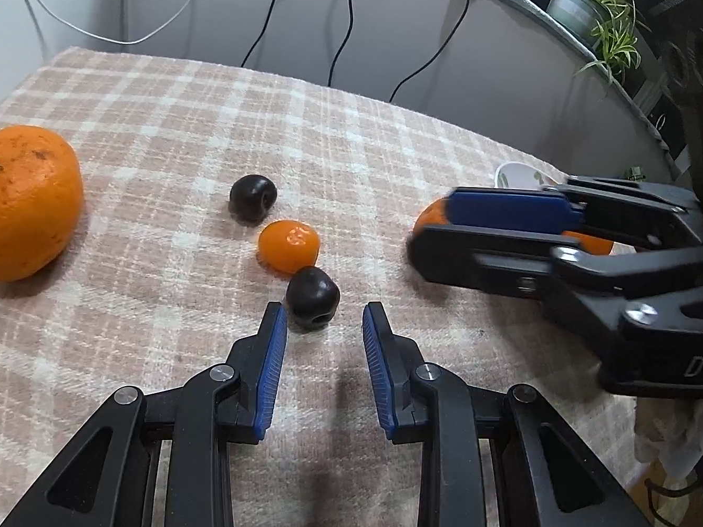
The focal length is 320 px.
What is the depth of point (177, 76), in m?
0.226
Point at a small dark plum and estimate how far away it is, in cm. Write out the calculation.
Position in the image: (253, 195)
Edges: (238, 217), (265, 176)
Apparent span = sqrt((265 - 238)^2 + (217 - 176)^2) = 49 px
Real span ≈ 2.4 cm
Distance from the camera = focal length * real span / apparent span = 320 * 2.4 / 49 = 15.7 cm
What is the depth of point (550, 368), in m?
0.157
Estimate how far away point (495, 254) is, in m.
0.081
